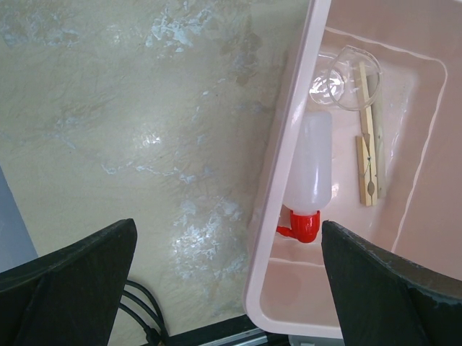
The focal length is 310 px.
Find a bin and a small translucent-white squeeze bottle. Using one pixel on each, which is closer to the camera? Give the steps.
Bin: at (458, 50), depth ≈ 29.5 cm
Small translucent-white squeeze bottle: at (307, 194), depth ≈ 33.6 cm
Compare the depths: 29.5 < 33.6
Closer to the camera: bin
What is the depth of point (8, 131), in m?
0.328
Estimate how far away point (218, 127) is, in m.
0.360
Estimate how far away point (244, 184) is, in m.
0.378
